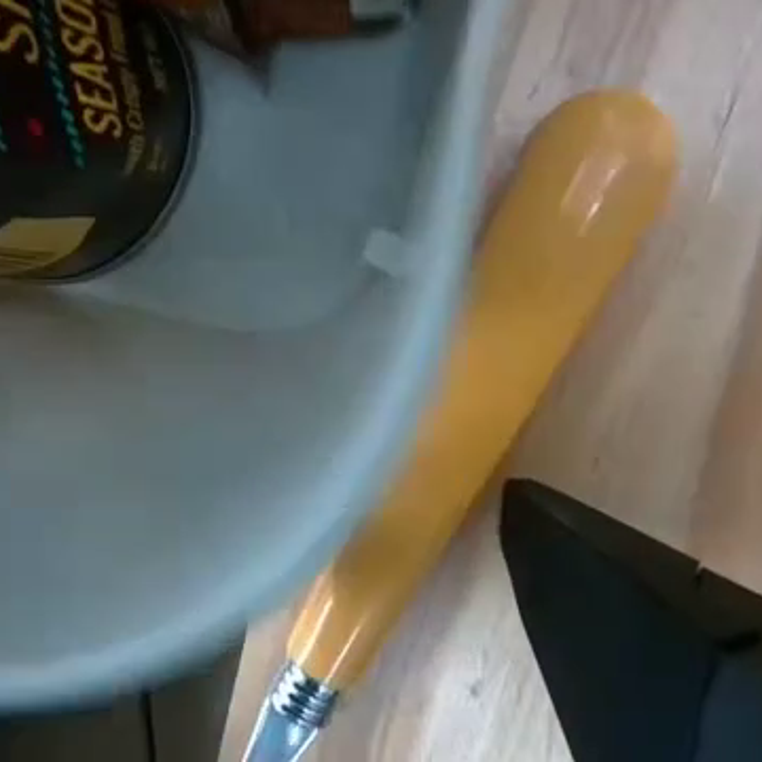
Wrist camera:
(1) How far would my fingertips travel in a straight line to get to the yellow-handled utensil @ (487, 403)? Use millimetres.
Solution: 25mm
